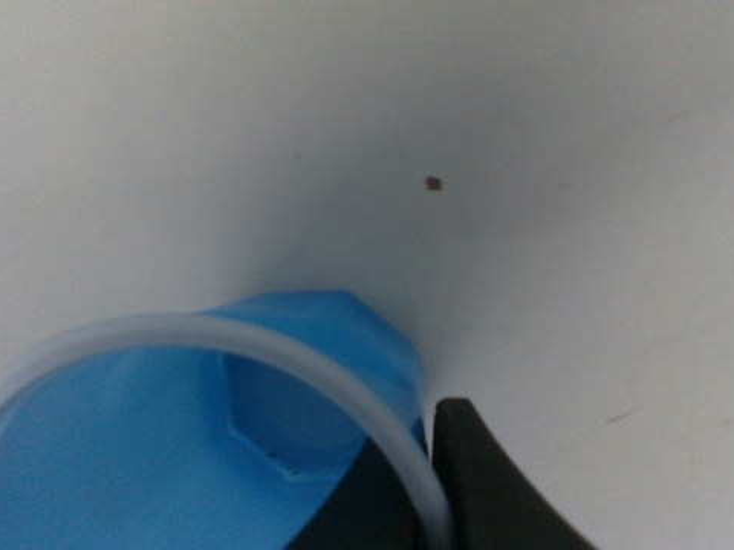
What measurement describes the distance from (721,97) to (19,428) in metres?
0.163

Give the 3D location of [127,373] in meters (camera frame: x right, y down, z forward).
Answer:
(-0.051, 0.021, 0.147)

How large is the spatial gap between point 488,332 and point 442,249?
0.021 m

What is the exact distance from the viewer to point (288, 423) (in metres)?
0.155

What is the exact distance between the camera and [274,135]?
148mm

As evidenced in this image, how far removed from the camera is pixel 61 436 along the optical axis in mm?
143

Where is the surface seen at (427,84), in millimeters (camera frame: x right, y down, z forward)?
(13, -40, 147)

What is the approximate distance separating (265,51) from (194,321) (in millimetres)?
59

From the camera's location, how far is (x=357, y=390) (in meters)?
0.148

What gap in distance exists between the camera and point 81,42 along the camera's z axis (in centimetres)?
14.6

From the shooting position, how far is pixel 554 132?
0.148 metres

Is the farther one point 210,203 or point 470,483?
point 210,203

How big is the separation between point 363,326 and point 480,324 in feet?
0.086

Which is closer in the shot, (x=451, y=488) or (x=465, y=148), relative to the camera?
(x=451, y=488)

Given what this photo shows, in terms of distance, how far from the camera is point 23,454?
143 mm

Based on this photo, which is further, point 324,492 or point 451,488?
point 324,492

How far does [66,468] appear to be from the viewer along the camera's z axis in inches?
5.56

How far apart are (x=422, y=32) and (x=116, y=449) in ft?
0.354

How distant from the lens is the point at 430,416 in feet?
0.515

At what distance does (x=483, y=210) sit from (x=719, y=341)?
6.1 cm

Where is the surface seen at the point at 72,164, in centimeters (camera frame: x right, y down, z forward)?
(-6.3, -2.4, 14.9)
